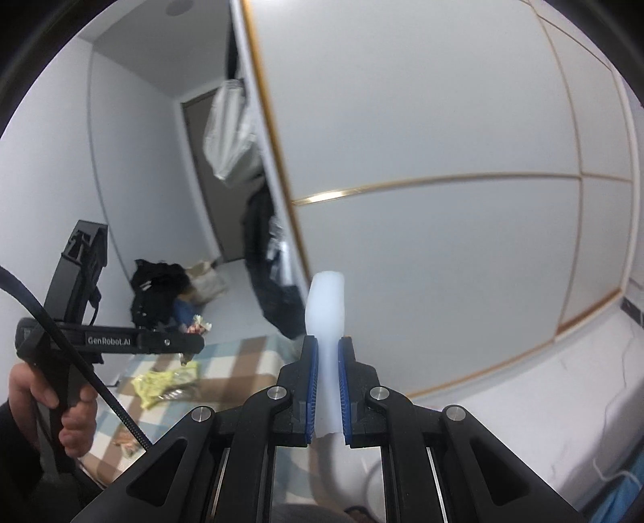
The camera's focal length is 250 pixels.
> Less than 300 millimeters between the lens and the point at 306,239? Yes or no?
No
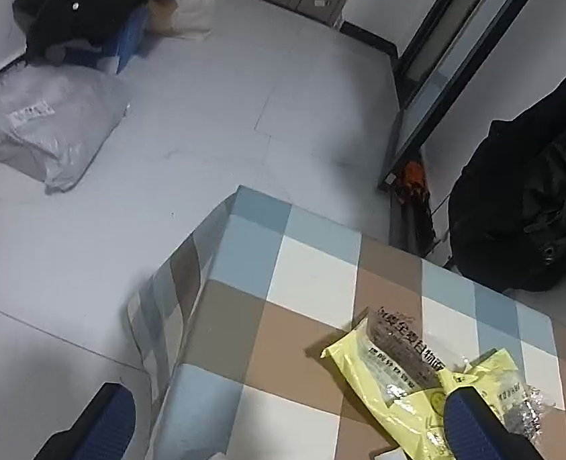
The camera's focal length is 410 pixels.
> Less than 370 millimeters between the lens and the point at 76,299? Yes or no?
No
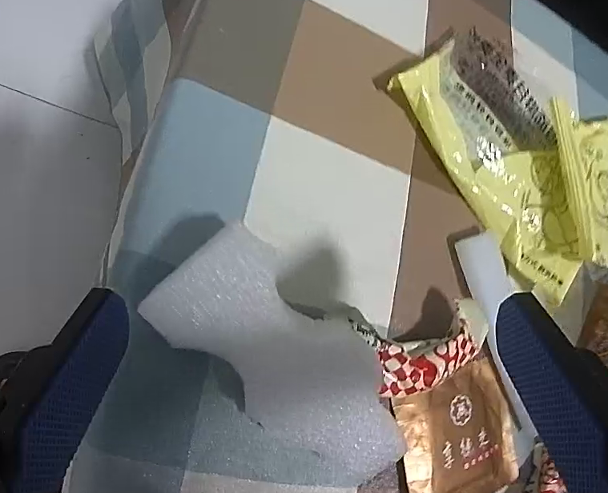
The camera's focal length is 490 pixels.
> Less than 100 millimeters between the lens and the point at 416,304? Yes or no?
No
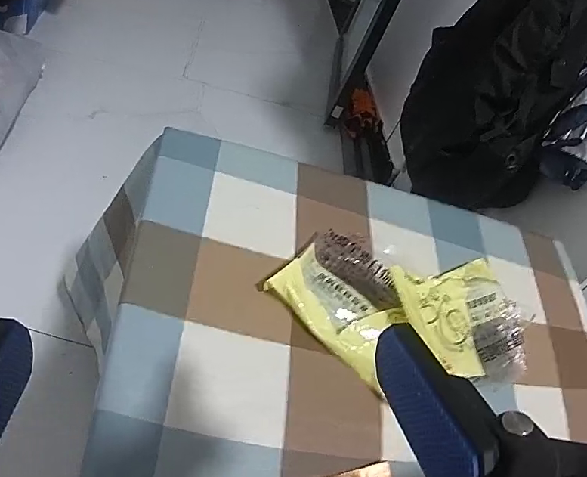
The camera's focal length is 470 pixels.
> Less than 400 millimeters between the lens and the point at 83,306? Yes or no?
No
